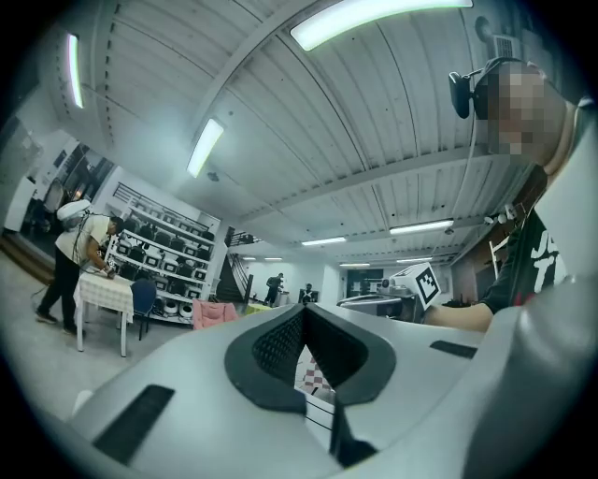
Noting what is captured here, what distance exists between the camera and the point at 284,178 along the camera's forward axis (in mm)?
2234

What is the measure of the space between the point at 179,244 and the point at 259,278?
355.4cm

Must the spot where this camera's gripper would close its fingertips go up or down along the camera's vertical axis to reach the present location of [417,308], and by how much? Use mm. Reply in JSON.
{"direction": "down", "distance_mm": 62}

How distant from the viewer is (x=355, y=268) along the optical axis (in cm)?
518.0

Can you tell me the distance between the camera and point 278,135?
1.510 metres

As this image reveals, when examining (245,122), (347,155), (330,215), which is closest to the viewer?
(245,122)

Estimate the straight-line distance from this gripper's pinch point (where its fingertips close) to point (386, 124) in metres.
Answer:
1.892

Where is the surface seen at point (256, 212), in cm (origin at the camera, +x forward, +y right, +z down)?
(333.2, -109.7, -61.2)

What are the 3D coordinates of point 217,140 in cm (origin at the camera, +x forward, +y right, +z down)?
(122.1, -91.2, -105.2)

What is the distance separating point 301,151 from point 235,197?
1.896 meters

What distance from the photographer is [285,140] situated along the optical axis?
1.585 metres

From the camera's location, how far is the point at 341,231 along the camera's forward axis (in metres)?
3.779

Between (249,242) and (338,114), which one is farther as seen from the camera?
(249,242)

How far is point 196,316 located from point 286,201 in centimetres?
236.6

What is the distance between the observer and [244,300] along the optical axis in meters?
5.530

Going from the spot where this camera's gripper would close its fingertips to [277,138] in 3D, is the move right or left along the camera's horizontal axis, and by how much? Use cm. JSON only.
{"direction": "left", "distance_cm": 31.7}

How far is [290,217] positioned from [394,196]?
2302 millimetres

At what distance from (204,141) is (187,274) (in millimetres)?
2392

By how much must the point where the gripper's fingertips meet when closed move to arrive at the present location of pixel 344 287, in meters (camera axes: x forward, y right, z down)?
(5.037, 1.638, 1.865)

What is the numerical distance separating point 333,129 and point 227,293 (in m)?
6.011

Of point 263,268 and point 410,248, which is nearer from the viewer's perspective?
point 410,248

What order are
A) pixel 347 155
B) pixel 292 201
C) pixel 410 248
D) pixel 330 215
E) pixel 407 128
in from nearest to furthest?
pixel 407 128 → pixel 347 155 → pixel 292 201 → pixel 330 215 → pixel 410 248

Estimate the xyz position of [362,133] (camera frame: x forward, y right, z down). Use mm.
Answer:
(1333, 694, -1201)

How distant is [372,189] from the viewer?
2134 millimetres

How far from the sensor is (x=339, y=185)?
204.2 centimetres

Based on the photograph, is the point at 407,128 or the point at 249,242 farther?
the point at 249,242

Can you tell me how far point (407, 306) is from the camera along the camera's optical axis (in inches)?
7.29
